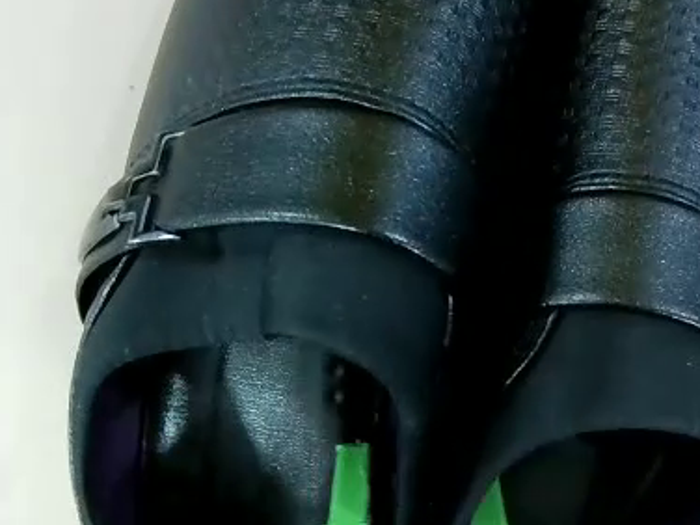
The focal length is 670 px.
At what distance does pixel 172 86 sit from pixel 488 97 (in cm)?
6.3

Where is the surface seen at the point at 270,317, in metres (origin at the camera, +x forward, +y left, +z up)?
(0.106, 0.013, -0.009)

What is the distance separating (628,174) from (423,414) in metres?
0.06

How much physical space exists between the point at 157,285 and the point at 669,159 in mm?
94

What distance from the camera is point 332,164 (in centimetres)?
11.2

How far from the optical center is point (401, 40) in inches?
4.69

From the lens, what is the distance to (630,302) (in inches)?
4.03

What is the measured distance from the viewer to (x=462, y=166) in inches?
4.65

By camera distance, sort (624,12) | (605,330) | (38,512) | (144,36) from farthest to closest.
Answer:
(38,512) → (144,36) → (624,12) → (605,330)

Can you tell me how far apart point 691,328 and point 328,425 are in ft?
0.23

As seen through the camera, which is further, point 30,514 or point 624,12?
point 30,514

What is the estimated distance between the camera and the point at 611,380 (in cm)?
9.8

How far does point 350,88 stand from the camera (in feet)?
0.38

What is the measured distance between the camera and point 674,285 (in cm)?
10.3

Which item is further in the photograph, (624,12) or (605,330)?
(624,12)

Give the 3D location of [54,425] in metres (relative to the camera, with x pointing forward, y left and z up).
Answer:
(0.220, 0.106, -0.056)

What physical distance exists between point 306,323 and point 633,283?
5.3cm

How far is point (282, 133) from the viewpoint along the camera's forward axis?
0.12 meters

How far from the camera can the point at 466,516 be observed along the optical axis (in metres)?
0.10

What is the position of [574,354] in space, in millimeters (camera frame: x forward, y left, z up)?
(102, -35, -14)

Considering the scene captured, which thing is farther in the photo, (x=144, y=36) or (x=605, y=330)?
(x=144, y=36)

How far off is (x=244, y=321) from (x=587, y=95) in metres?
0.08

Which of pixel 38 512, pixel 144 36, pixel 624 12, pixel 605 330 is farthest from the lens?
pixel 38 512
